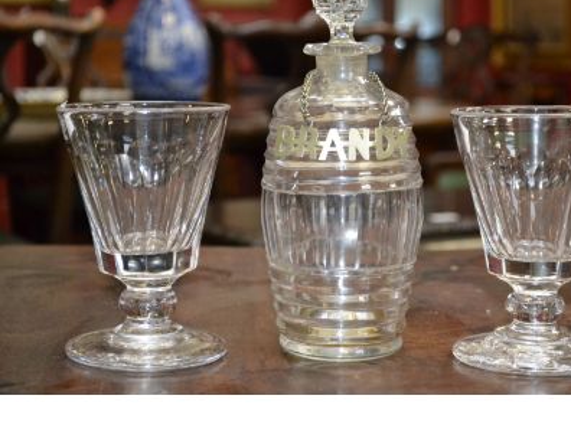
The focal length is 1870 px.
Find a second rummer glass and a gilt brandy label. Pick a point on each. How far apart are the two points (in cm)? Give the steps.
Second rummer glass: at (537, 225), depth ≈ 99.0 cm
Gilt brandy label: at (342, 143), depth ≈ 99.3 cm
Gap in the image plane ≈ 11.2 cm
Depth gap = 99.3 - 99.0 = 0.3 cm
Distance = √(gap in the image plane² + depth gap²) = √(11.2² + 0.3²) = 11.2 cm
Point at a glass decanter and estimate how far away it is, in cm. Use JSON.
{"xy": [341, 193], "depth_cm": 99.7}
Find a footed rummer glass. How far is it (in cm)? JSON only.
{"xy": [144, 221], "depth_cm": 99.6}
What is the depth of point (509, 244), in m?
0.995
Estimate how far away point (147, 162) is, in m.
0.988
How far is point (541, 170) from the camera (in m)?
0.985
